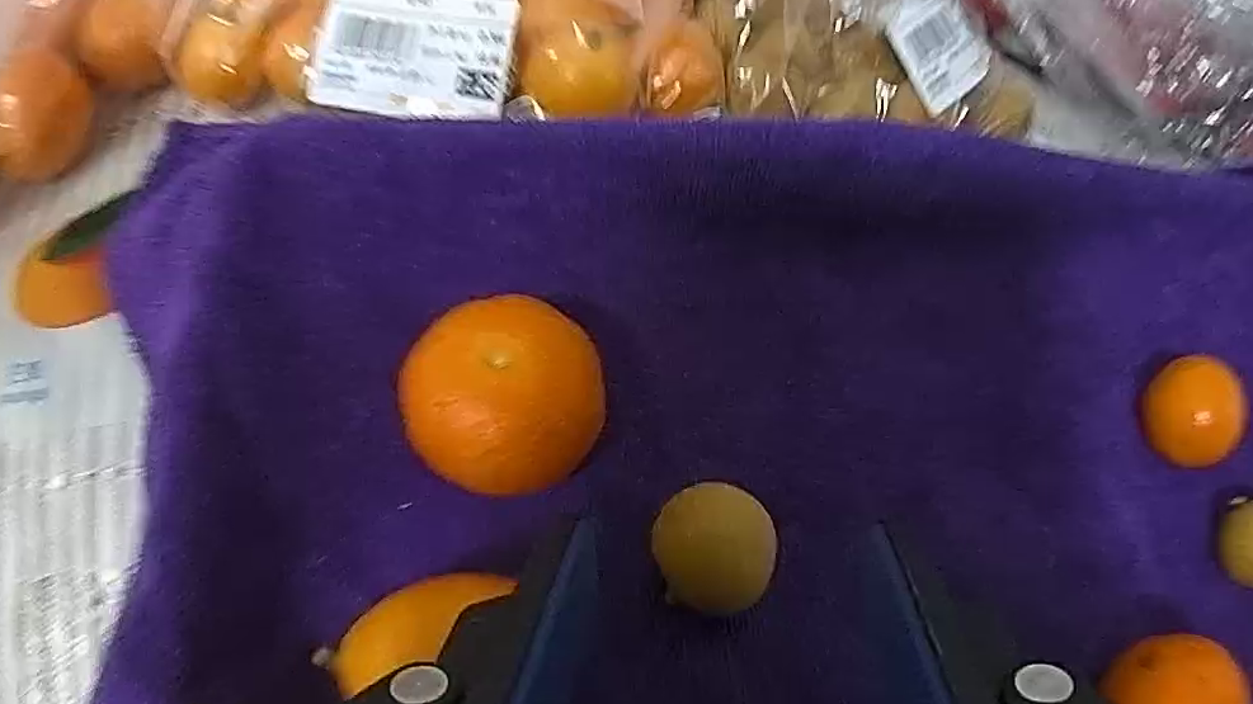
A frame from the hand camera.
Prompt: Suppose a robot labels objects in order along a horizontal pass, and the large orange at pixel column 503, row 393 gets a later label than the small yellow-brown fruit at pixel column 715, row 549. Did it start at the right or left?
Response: right

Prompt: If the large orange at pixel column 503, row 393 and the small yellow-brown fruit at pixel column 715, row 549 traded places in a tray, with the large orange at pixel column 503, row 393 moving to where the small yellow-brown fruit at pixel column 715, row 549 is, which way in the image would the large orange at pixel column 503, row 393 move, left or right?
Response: right

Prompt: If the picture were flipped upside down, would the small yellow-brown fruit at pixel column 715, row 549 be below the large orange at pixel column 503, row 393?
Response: no

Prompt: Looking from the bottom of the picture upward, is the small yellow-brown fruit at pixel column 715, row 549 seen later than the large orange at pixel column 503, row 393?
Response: no

